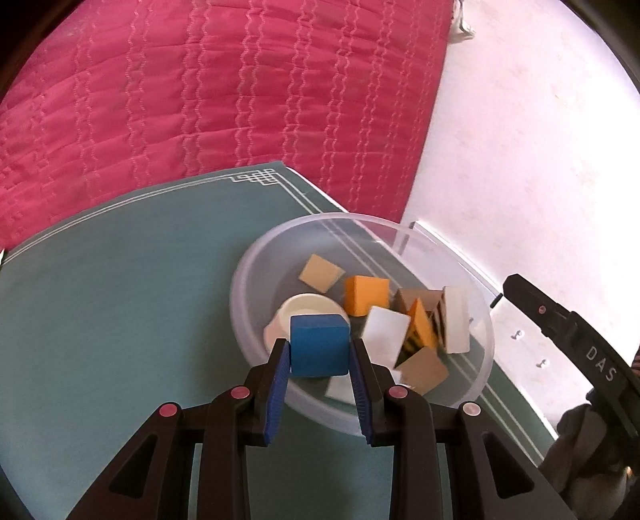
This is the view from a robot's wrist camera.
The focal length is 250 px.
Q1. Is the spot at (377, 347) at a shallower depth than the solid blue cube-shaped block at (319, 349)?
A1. no

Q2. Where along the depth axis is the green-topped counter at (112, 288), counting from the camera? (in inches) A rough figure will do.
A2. 7

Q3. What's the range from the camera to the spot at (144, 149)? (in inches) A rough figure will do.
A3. 12

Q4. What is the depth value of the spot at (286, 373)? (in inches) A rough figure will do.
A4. 4

